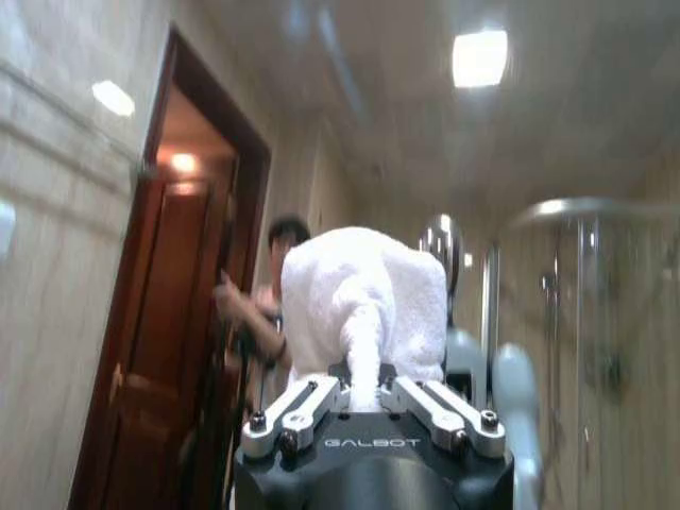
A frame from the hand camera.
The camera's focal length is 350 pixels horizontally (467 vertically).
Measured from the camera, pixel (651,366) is one hundred seventy-four centimetres away.
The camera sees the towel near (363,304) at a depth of eighteen centimetres.
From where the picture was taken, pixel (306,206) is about one hundred ninety-six centimetres away.
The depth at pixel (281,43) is one hundred sixty-seven centimetres.
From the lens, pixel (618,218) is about one hundred seventy centimetres away.
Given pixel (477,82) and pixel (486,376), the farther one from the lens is pixel (477,82).
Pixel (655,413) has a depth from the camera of one hundred sixty-nine centimetres.
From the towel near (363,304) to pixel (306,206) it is one hundred eighty-one centimetres.
